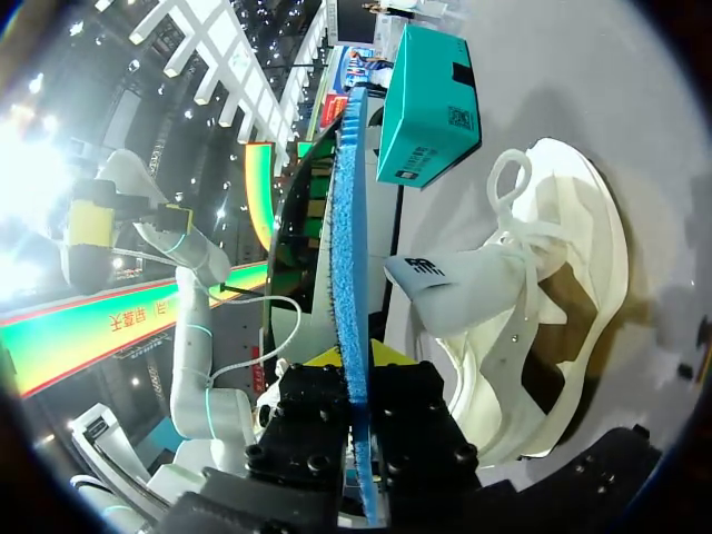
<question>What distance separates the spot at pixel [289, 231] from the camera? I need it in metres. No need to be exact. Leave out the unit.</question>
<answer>2.7</answer>
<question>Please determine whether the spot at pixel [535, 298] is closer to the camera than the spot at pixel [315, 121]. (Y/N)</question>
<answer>Y.</answer>
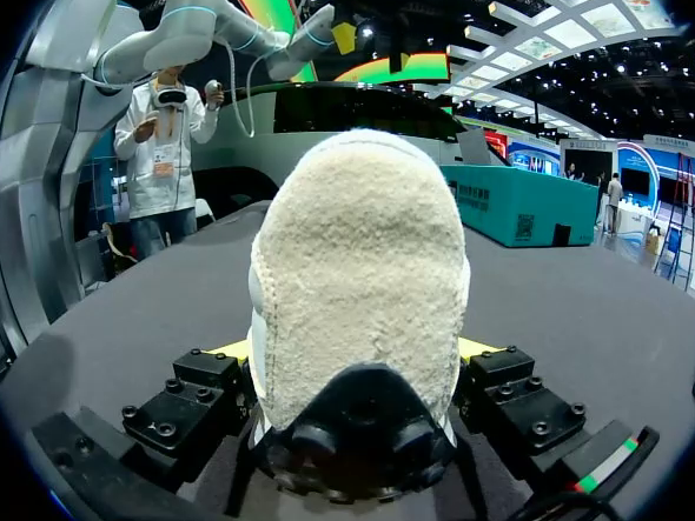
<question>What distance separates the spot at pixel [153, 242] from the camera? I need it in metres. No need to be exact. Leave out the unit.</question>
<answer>0.9</answer>
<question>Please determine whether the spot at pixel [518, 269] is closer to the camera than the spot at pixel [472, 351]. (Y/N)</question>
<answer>N.</answer>
